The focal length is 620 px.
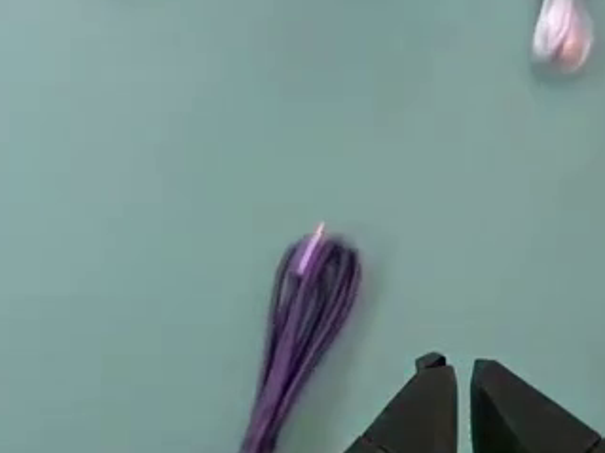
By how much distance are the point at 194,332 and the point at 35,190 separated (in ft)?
0.320

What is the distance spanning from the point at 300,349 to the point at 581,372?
11.9cm

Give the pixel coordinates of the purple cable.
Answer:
(294, 340)

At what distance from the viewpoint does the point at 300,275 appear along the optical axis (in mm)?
255

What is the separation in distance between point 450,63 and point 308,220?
0.377ft

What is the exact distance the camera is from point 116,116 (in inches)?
12.09

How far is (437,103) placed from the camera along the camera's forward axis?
30.4 cm

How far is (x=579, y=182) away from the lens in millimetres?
281

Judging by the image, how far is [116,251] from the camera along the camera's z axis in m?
0.277

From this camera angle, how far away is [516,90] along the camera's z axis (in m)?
0.306

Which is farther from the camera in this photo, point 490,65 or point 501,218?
point 490,65

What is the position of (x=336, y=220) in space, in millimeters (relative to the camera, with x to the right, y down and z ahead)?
(16, -2, 279)

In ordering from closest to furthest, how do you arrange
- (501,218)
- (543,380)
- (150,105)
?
(543,380), (501,218), (150,105)

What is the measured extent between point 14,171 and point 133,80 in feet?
0.222

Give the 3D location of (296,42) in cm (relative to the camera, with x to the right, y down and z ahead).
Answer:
(-0.1, -9.2, 32.3)

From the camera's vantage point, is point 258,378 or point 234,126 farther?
point 234,126

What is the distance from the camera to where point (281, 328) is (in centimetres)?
25.1

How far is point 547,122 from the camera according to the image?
0.974 ft
